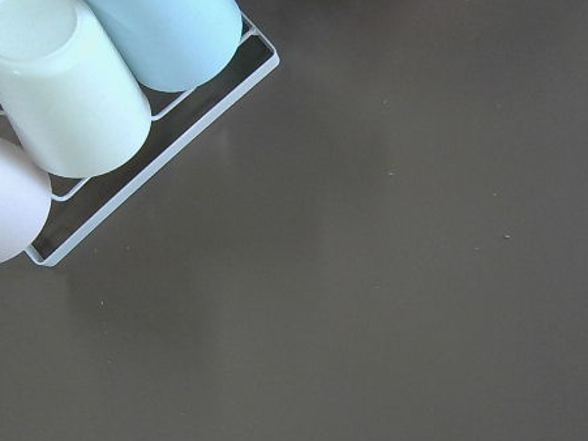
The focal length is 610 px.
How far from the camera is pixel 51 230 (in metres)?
0.45

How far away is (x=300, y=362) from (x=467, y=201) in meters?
0.16

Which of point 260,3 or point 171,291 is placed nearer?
point 171,291

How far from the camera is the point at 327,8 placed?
0.45 m

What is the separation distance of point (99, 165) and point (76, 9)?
85 millimetres

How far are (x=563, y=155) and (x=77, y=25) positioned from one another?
0.31 metres

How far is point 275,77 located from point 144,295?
0.591 ft

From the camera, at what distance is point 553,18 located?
42.0 cm

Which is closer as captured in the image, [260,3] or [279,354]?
[279,354]

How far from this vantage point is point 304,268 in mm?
415

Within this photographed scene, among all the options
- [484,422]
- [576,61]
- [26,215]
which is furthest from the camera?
[576,61]

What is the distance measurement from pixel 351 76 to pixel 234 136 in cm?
9.4

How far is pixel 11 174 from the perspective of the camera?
0.34 meters

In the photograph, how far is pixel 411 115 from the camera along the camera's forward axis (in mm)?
423

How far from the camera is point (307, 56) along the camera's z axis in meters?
0.44

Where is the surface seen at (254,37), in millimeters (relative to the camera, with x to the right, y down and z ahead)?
(-27, -131, 444)

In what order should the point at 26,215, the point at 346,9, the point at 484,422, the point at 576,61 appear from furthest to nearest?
the point at 346,9 → the point at 576,61 → the point at 484,422 → the point at 26,215

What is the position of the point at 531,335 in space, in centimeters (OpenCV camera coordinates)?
(15.5, 7.5, 38.4)

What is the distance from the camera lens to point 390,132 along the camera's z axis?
423mm

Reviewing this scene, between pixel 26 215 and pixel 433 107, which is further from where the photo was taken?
pixel 433 107

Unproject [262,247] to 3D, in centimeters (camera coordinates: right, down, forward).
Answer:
(-2.1, 1.9, 42.2)

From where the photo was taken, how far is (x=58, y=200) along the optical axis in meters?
0.45

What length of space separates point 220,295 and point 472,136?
0.20 m
